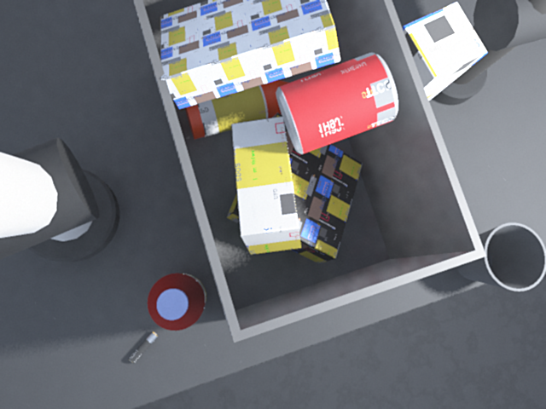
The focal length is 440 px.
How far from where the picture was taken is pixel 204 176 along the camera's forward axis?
2.078 feet

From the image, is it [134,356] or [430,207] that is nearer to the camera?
[430,207]

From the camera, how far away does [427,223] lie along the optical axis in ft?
1.688

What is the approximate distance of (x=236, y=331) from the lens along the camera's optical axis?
0.395 meters

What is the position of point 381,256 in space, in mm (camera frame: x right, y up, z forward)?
(160, -76, 650)

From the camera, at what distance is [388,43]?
0.486 meters

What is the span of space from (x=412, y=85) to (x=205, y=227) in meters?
0.261

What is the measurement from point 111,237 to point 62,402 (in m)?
0.217

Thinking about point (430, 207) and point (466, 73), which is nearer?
point (430, 207)

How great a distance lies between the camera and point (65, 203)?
43.1cm

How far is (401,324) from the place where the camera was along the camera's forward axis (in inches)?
61.62

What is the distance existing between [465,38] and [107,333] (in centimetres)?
57.3

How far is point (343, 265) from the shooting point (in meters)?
0.640

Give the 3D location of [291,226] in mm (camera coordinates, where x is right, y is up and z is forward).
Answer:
(19, -22, 452)

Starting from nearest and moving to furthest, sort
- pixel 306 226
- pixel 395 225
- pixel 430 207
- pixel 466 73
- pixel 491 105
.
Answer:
pixel 430 207 < pixel 306 226 < pixel 395 225 < pixel 466 73 < pixel 491 105

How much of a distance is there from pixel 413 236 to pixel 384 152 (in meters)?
0.113

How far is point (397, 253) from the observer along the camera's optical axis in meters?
0.620

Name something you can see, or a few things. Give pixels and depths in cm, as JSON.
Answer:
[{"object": "cup", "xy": [508, 258], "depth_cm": 64.0}, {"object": "bottle", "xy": [234, 109], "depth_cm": 59.5}, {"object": "box", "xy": [242, 45], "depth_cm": 41.7}]
